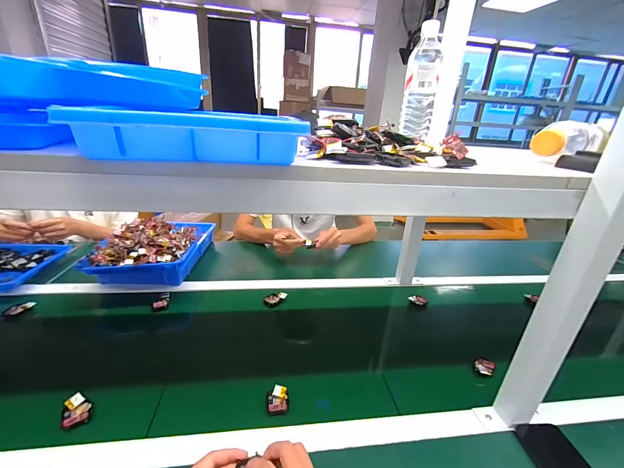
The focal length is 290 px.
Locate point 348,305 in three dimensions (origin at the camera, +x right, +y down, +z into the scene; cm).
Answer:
(11.8, 23.5, 94.2)

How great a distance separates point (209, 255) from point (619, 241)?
969mm

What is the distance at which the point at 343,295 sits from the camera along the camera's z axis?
0.944 m

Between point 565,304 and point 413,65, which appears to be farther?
point 413,65

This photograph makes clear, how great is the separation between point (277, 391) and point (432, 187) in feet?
1.384

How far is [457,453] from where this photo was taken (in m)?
0.430

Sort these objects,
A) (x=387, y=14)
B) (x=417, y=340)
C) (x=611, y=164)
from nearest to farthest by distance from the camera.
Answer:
(x=611, y=164)
(x=417, y=340)
(x=387, y=14)

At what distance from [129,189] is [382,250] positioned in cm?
89.6

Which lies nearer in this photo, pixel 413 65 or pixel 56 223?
pixel 413 65

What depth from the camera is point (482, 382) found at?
22.24 inches

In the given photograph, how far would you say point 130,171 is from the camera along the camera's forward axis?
300mm

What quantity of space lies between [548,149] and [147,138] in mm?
531

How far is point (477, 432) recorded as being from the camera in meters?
0.468

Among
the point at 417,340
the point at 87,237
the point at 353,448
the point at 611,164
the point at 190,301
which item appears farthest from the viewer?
the point at 87,237

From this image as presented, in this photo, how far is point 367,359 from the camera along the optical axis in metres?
1.055

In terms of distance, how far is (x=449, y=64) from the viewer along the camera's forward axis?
66.8 cm

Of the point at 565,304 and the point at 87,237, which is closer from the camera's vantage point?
the point at 565,304

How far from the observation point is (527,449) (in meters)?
0.443

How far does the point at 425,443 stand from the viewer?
44.4 cm

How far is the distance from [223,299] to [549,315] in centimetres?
66.9

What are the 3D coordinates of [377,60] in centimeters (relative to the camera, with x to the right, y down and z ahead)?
(55.1, -145.7, 241.9)

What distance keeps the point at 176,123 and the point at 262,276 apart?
72.3 centimetres

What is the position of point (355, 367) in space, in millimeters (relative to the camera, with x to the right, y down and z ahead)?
(160, 492, 1064)
